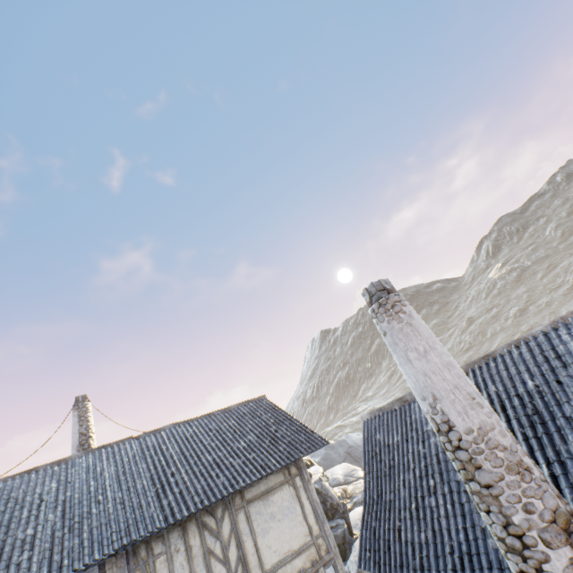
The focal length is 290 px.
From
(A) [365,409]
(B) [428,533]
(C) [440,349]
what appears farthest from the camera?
(A) [365,409]

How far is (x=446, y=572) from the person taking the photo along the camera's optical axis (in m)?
5.40

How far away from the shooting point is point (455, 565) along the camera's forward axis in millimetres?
5340

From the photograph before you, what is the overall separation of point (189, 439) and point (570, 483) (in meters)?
10.6

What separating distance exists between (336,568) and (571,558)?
787 cm

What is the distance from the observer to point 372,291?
18.9 feet

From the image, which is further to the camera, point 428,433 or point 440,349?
point 428,433

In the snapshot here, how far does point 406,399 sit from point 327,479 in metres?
10.7

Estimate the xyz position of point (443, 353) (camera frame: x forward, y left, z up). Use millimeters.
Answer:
(4852, -2661, -1130)

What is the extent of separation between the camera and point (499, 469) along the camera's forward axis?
3959mm

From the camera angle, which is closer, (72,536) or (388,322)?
(388,322)

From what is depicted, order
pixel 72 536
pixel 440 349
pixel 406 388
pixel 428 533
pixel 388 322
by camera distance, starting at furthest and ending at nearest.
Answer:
pixel 406 388 > pixel 72 536 > pixel 428 533 > pixel 388 322 > pixel 440 349

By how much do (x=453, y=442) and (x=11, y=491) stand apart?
39.2 feet

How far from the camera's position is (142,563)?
23.3 ft

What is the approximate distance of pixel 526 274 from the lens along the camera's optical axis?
63312mm

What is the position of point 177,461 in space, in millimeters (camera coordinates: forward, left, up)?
(9648, 3663, -5895)

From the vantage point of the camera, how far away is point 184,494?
821 centimetres

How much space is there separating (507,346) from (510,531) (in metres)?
3.81

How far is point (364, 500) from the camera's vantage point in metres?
8.10

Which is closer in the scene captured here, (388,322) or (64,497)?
(388,322)

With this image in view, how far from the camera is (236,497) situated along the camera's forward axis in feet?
29.0

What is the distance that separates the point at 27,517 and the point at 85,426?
5.91 m

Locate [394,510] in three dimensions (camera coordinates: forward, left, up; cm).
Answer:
(706, -266, -553)
